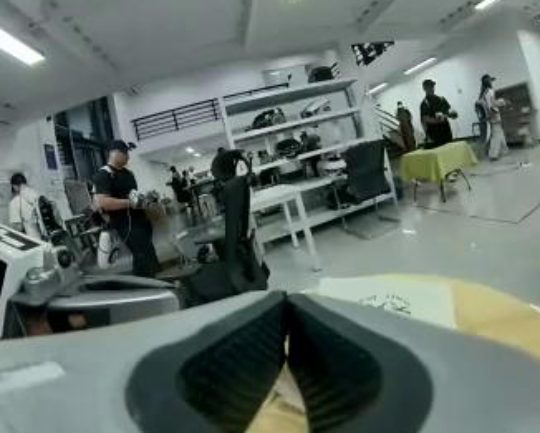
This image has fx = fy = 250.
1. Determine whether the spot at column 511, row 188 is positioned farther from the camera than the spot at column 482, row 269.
Yes.
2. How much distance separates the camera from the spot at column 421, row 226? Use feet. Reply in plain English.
8.1 feet, roughly.
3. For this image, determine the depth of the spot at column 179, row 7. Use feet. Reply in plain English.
Maybe 6.9 feet.
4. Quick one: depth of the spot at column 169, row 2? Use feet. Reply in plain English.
It's roughly 6.5 feet from the lens.
